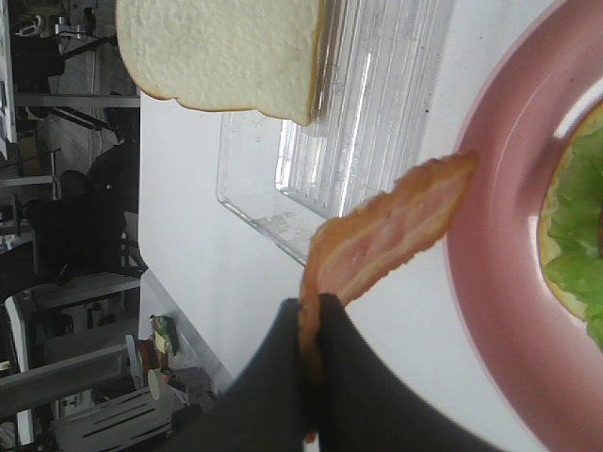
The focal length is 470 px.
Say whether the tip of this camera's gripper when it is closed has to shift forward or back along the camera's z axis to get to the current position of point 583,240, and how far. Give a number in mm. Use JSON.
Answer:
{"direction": "forward", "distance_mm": 52}

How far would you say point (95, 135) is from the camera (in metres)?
2.905

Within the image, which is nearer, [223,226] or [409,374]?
[409,374]

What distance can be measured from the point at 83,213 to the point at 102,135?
733 mm

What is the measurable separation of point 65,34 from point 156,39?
10.007 ft

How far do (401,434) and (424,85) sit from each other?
0.742 ft

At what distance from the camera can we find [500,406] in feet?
0.803

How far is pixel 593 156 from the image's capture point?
6.68 inches

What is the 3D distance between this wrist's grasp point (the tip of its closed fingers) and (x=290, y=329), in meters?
0.023

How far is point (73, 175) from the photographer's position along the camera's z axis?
214.7 cm

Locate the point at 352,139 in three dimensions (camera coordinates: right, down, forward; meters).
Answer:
(0.034, -0.044, 0.306)

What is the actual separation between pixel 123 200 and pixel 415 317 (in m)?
2.326

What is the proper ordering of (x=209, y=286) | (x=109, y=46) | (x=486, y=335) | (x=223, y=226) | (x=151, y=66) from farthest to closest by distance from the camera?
(x=109, y=46) > (x=209, y=286) > (x=223, y=226) > (x=151, y=66) > (x=486, y=335)

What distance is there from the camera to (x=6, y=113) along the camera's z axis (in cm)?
205.3

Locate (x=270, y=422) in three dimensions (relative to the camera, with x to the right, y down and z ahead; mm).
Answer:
(-4, 31, 68)

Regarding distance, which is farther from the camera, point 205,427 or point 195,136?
point 195,136

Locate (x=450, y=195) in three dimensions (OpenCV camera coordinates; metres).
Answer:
(0.055, -0.005, 0.174)

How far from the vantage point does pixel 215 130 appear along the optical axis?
457mm

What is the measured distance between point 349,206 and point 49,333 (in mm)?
2954

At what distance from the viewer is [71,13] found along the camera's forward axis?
287.2cm

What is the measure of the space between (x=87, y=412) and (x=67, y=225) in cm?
133.5

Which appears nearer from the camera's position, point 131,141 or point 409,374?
point 409,374

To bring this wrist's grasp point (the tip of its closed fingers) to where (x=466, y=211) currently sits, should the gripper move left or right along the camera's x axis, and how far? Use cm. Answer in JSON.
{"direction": "right", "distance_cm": 7.6}

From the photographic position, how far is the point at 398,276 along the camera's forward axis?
290 mm

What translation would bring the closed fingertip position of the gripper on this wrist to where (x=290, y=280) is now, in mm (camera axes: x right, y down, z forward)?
(-9, 28, 263)

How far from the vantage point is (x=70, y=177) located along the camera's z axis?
2.137 meters

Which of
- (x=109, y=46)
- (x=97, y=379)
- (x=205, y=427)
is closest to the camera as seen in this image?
(x=205, y=427)
